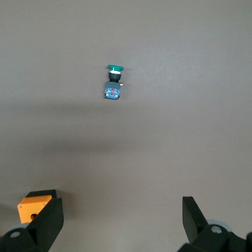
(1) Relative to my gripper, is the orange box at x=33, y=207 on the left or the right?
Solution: left
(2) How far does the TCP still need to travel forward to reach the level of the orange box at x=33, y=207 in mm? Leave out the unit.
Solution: 310
